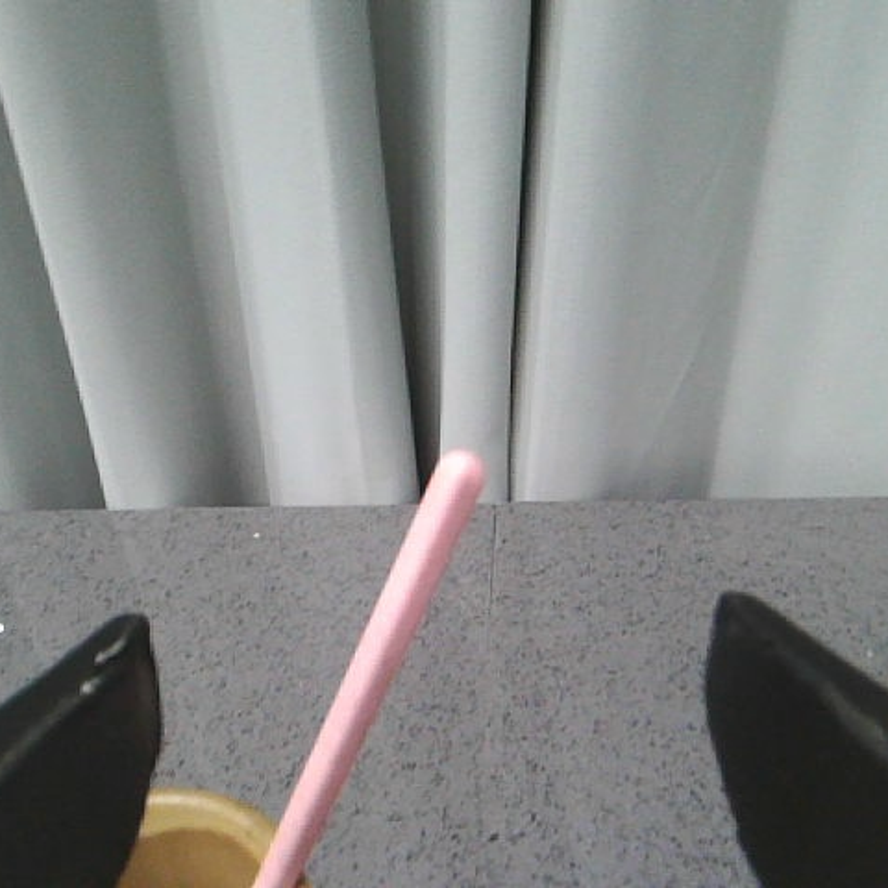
**To get the chopstick seen at (376,687) straight ahead of the gripper, up or down in its camera view?**
down

